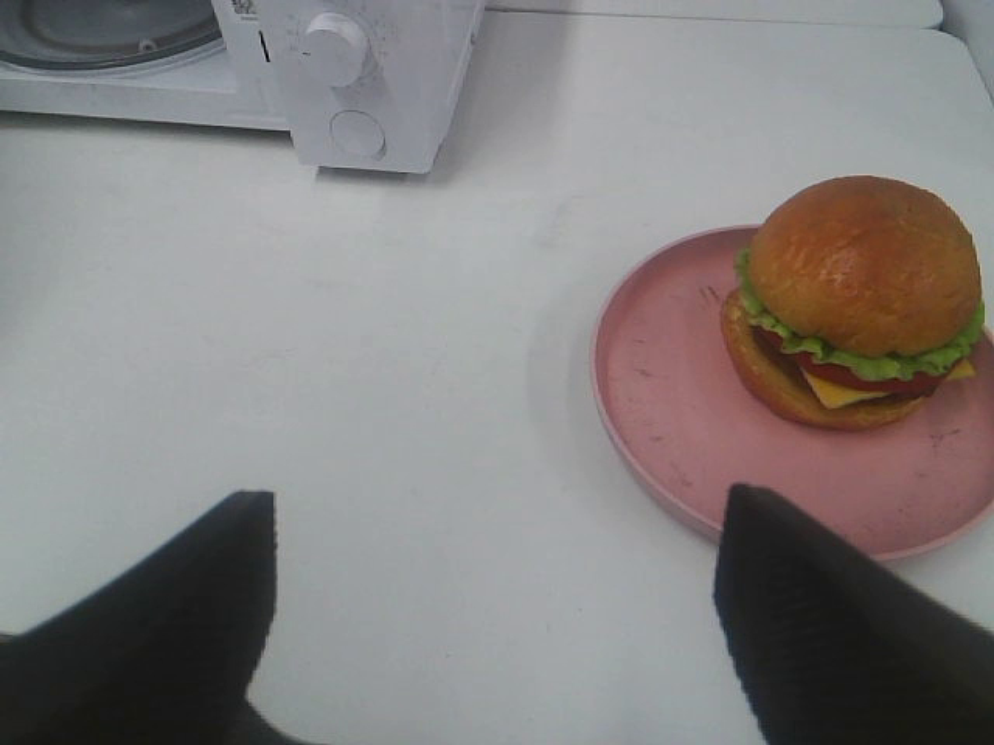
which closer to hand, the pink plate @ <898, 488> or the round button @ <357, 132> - the pink plate
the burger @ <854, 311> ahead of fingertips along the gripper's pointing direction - 22.1 cm
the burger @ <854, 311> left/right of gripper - right
